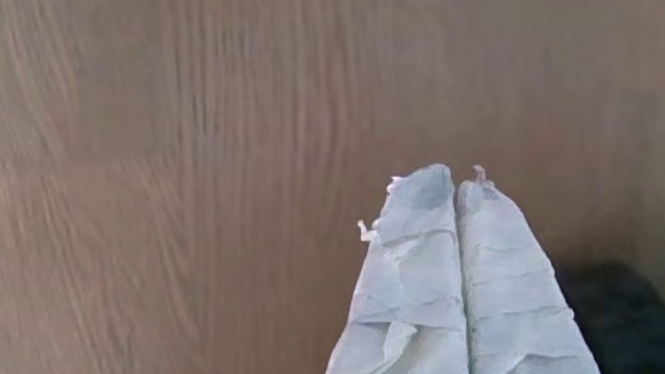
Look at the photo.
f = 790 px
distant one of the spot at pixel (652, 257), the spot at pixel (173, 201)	The spot at pixel (652, 257)
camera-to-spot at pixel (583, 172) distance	500 mm
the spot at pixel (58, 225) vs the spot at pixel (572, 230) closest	The spot at pixel (58, 225)
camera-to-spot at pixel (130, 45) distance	417 mm
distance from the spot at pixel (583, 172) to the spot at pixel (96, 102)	298 mm
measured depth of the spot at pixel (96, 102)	420 mm
